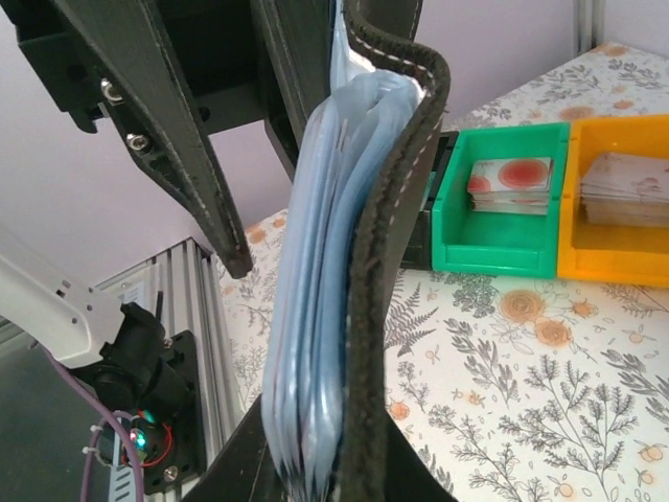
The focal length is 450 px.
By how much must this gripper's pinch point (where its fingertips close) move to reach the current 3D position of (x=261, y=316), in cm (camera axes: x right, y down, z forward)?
(-9.2, 5.0, 48.2)

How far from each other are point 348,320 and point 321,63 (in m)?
0.060

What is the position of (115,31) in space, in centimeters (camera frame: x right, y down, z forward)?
(-4.8, -4.8, 9.6)

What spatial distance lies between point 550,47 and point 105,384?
797 millimetres

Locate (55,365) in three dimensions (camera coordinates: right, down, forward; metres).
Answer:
(-0.263, 0.108, 0.408)

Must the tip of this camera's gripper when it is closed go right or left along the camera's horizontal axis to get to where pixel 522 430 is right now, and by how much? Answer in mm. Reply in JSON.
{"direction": "right", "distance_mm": 160}

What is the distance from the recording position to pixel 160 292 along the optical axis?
0.682 m

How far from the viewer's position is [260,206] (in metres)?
0.755

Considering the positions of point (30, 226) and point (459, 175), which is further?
point (30, 226)

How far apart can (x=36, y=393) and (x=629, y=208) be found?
784mm

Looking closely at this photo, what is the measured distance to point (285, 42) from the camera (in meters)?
0.096

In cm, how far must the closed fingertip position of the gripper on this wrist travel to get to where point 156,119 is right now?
7.4

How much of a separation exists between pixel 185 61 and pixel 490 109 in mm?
654

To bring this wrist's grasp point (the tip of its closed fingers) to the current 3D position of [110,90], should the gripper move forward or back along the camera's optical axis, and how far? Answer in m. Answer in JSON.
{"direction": "forward", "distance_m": 0.034}

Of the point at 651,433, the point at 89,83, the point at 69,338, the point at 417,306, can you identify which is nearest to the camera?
the point at 89,83

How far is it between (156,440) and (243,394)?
0.104 m

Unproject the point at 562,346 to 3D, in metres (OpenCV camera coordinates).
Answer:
(0.208, 0.088, 0.417)

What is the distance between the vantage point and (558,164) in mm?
464

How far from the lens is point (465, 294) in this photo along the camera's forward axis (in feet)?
1.614

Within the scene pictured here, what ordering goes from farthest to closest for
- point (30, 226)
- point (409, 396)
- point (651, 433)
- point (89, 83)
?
point (30, 226) → point (409, 396) → point (651, 433) → point (89, 83)

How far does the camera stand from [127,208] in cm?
69.0

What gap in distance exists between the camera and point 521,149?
0.539 metres

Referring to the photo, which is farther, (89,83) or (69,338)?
(69,338)

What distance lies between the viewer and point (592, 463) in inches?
13.71

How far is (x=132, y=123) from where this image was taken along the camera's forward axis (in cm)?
13.6

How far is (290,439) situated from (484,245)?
19.74 inches

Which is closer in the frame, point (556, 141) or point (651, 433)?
point (651, 433)
